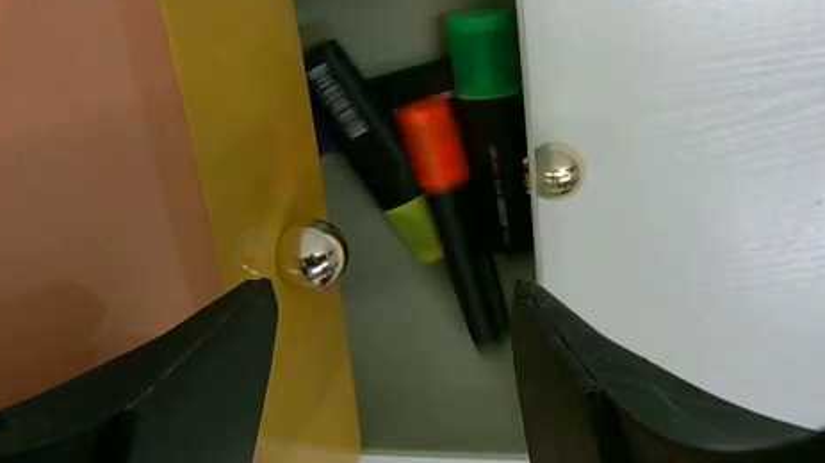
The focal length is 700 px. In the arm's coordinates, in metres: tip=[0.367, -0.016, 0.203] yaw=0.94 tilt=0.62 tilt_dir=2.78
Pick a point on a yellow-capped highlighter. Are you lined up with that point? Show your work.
Yellow-capped highlighter: at (414, 230)
Spot straight below the gripper: (465, 161)
Gap right in the picture: about -0.022 m
Gap up in the picture: about -0.031 m
Picture right, in the arm's axes = (cos(yaw), sin(yaw)) = (cos(0.94), sin(0.94)) = (0.590, 0.808)
Picture up, in the arm's axes = (-sin(yaw), cos(yaw)) = (-0.808, 0.590)
Move = gap right * picture right + gap up * picture up = -0.022 * (0.590, 0.808) + (-0.031) * (-0.808, 0.590) = (0.012, -0.036) m
Goal = tip + move = (0.367, -0.016) + (0.012, -0.036) = (0.379, -0.052) m
Length of the move = sqrt(0.012^2 + (-0.036)^2) = 0.038 m
Lined up (within 0.02 m)? 0.038 >= 0.02, so no
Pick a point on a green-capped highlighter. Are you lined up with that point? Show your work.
Green-capped highlighter: at (480, 54)
Spot straight below the gripper: (465, 161)
Gap right in the picture: about 0.007 m
Gap up in the picture: about 0.043 m
Picture right, in the arm's axes = (cos(yaw), sin(yaw)) = (cos(0.94), sin(0.94)) = (0.590, 0.808)
Picture up, in the arm's axes = (-sin(yaw), cos(yaw)) = (-0.808, 0.590)
Move = gap right * picture right + gap up * picture up = 0.007 * (0.590, 0.808) + 0.043 * (-0.808, 0.590) = (-0.031, 0.031) m
Goal = tip + move = (0.367, -0.016) + (-0.031, 0.031) = (0.336, 0.015) m
Length of the move = sqrt((-0.031)^2 + 0.031^2) = 0.044 m
Lined up (within 0.02 m)? 0.044 >= 0.02, so no
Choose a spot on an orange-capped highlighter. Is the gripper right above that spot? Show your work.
Orange-capped highlighter: at (432, 141)
Spot straight below the gripper: (465, 161)
Gap right in the picture: about -0.013 m
Gap up in the picture: about 0.009 m
Picture right, in the arm's axes = (cos(yaw), sin(yaw)) = (cos(0.94), sin(0.94)) = (0.590, 0.808)
Picture up, in the arm's axes = (-sin(yaw), cos(yaw)) = (-0.808, 0.590)
Move = gap right * picture right + gap up * picture up = -0.013 * (0.590, 0.808) + 0.009 * (-0.808, 0.590) = (-0.015, -0.005) m
Goal = tip + move = (0.367, -0.016) + (-0.015, -0.005) = (0.352, -0.021) m
Length of the move = sqrt((-0.015)^2 + (-0.005)^2) = 0.016 m
Lined up (within 0.02 m)? 0.016 < 0.02, so yes
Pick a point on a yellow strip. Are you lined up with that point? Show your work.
Yellow strip: at (227, 31)
Spot straight below the gripper: (465, 161)
Gap right in the picture: about -0.052 m
Gap up in the picture: about 0.055 m
Picture right, in the arm's axes = (cos(yaw), sin(yaw)) = (cos(0.94), sin(0.94)) = (0.590, 0.808)
Picture up, in the arm's axes = (-sin(yaw), cos(yaw)) = (-0.808, 0.590)
Move = gap right * picture right + gap up * picture up = -0.052 * (0.590, 0.808) + 0.055 * (-0.808, 0.590) = (-0.075, -0.010) m
Goal = tip + move = (0.367, -0.016) + (-0.075, -0.010) = (0.292, -0.026) m
Length of the move = sqrt((-0.075)^2 + (-0.010)^2) = 0.076 m
Lined up (within 0.02 m)? 0.076 >= 0.02, so no
